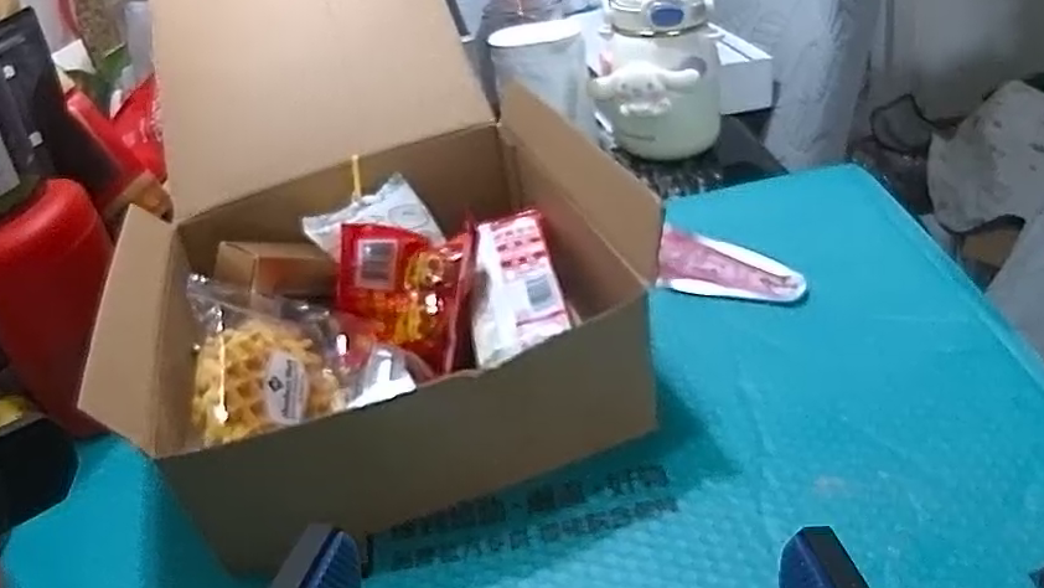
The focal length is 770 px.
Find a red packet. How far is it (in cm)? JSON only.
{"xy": [396, 279], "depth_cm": 43.0}
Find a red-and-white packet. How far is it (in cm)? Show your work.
Pixel: (520, 279)
Edges: (474, 300), (555, 272)
Apparent size = sqrt((555 - 474)^2 + (300 - 272)^2) = 86 px
Real size ≈ 4.7 cm
Depth = focal length * real size / apparent size = 770 * 4.7 / 86 = 42.1 cm
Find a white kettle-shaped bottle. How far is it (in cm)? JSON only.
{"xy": [656, 56], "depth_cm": 57.8}
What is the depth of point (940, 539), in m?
0.301
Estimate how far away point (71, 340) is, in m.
0.393
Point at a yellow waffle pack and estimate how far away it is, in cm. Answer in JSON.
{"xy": [247, 397], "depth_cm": 33.9}
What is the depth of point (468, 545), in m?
0.341
